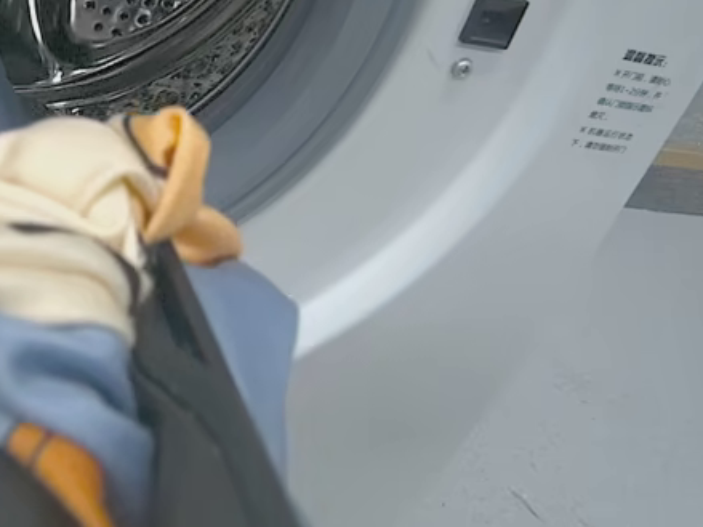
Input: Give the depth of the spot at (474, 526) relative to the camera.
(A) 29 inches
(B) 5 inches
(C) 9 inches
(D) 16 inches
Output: (A) 29 inches
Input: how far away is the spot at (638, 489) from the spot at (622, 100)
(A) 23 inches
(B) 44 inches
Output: (A) 23 inches
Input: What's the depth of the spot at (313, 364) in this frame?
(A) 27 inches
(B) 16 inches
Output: (B) 16 inches
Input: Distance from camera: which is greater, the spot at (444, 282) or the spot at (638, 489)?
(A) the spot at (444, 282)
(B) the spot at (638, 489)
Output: (B) the spot at (638, 489)
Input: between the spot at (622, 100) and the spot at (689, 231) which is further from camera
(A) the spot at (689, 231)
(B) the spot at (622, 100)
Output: (A) the spot at (689, 231)
